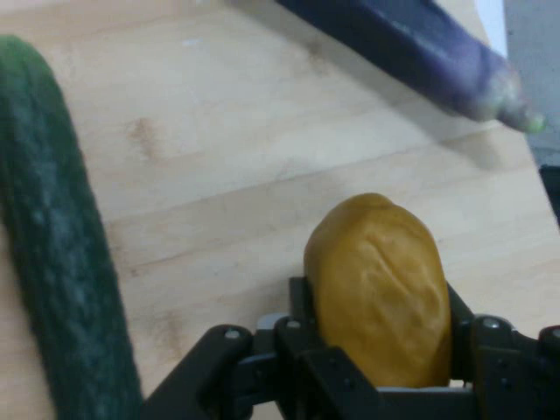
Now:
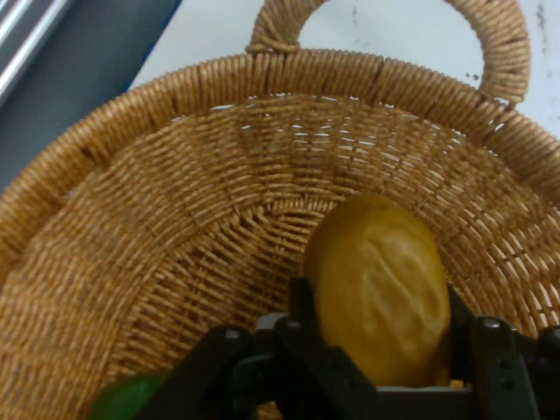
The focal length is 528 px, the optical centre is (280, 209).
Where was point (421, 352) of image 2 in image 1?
moved
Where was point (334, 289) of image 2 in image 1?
moved
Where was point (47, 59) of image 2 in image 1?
out of view
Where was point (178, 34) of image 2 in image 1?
out of view
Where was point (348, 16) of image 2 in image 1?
out of view
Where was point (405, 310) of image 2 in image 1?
moved
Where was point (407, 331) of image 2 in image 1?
moved
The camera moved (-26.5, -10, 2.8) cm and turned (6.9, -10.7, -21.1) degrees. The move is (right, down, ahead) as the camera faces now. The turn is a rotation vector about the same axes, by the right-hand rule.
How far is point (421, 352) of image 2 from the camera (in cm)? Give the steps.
In image 1: it moved, so can't triangulate
Depth ≈ 14.2 cm
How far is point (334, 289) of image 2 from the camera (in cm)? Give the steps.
In image 1: it moved, so can't triangulate
Depth ≈ 15.1 cm
